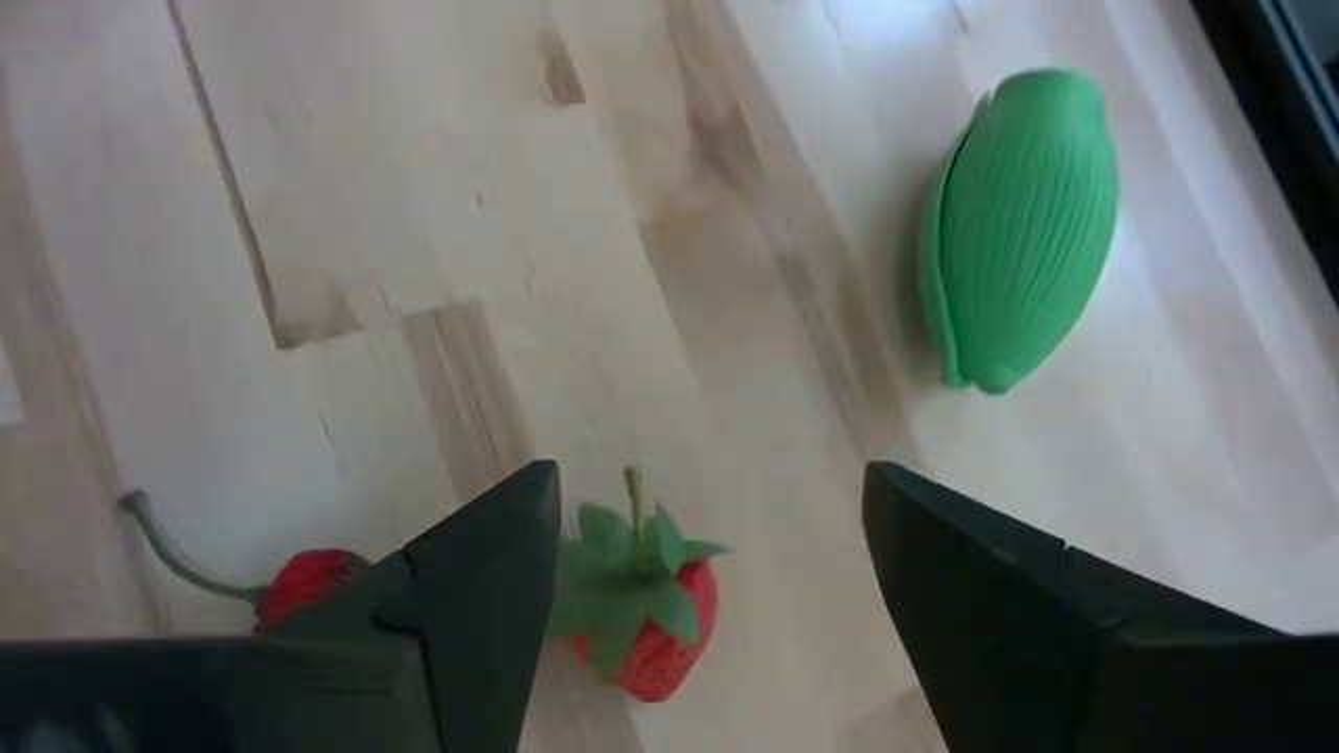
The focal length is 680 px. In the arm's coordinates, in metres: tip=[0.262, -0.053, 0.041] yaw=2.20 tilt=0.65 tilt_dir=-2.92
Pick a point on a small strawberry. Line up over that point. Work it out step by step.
Small strawberry: pixel (643, 620)
Where the gripper would land: (637, 507)
Offset right in the picture ≈ -0.008 m
Offset up in the picture ≈ -0.021 m
Picture right, in the arm's axes = (cos(yaw), sin(yaw)) = (cos(2.20), sin(2.20)) = (-0.589, 0.808)
Picture up, in the arm's axes = (-sin(yaw), cos(yaw)) = (-0.808, -0.589)
Move = offset right · picture right + offset up · picture up = -0.008 · (-0.589, 0.808) + (-0.021) · (-0.808, -0.589) = (0.022, 0.006) m
Target = tip + move = (0.262, -0.053) + (0.022, 0.006) = (0.284, -0.047) m
Length of the move = √(0.022² + 0.006²) = 0.023 m
Lined up before moving (within 0.02 m)? 0.023 ≥ 0.02, so no
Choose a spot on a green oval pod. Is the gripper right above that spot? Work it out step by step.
Green oval pod: pixel (1022, 226)
Where the gripper would land: (637, 507)
Offset right in the picture ≈ 0.095 m
Offset up in the picture ≈ 0.073 m
Picture right, in the arm's axes = (cos(yaw), sin(yaw)) = (cos(2.20), sin(2.20)) = (-0.589, 0.808)
Picture up, in the arm's axes = (-sin(yaw), cos(yaw)) = (-0.808, -0.589)
Move = offset right · picture right + offset up · picture up = 0.095 · (-0.589, 0.808) + 0.073 · (-0.808, -0.589) = (-0.115, 0.034) m
Target = tip + move = (0.262, -0.053) + (-0.115, 0.034) = (0.147, -0.019) m
Length of the move = √((-0.115)² + 0.034²) = 0.120 m
Lined up (within 0.02 m)? 0.120 ≥ 0.02, so no
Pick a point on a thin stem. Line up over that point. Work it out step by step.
Thin stem: pixel (180, 565)
Where the gripper would land: (637, 507)
Offset right in the picture ≈ -0.093 m
Offset up in the picture ≈ -0.012 m
Picture right, in the arm's axes = (cos(yaw), sin(yaw)) = (cos(2.20), sin(2.20)) = (-0.589, 0.808)
Picture up, in the arm's axes = (-sin(yaw), cos(yaw)) = (-0.808, -0.589)
Move = offset right · picture right + offset up · picture up = -0.093 · (-0.589, 0.808) + (-0.012) · (-0.808, -0.589) = (0.064, -0.068) m
Target = tip + move = (0.262, -0.053) + (0.064, -0.068) = (0.326, -0.121) m
Length of the move = √(0.064² + (-0.068)²) = 0.093 m
Lined up before moving (within 0.02 m)? 0.093 ≥ 0.02, so no
